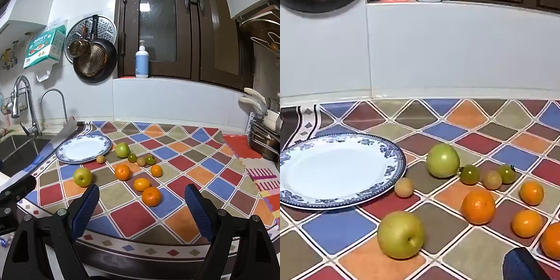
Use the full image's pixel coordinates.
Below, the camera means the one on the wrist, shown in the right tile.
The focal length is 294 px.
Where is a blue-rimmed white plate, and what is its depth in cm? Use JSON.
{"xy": [385, 153], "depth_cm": 47.2}
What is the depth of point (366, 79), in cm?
60.4
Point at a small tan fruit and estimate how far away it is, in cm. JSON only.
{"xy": [404, 186], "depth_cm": 37.7}
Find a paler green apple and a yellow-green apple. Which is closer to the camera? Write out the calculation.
Paler green apple: at (442, 161), depth ≈ 40.2 cm
Yellow-green apple: at (401, 235), depth ≈ 27.6 cm
Compare the depths: 27.6 < 40.2
Closer: yellow-green apple
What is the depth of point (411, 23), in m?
0.543
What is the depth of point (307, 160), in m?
0.476
